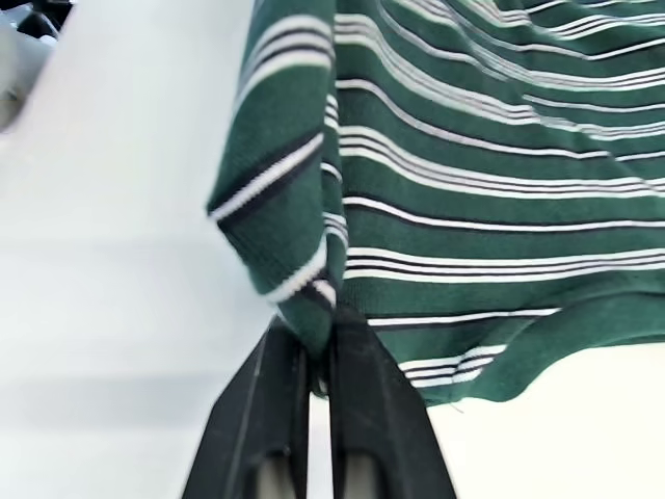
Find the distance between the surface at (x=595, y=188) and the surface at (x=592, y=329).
6.9 centimetres.
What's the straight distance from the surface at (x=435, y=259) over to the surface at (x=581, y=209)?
8.0 centimetres.
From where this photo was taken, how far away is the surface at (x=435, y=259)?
13.0 centimetres.
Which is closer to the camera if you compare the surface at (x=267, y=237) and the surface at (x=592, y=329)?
The surface at (x=267, y=237).
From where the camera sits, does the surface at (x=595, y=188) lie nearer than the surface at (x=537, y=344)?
No.
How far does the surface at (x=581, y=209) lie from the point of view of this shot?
14.8 centimetres.
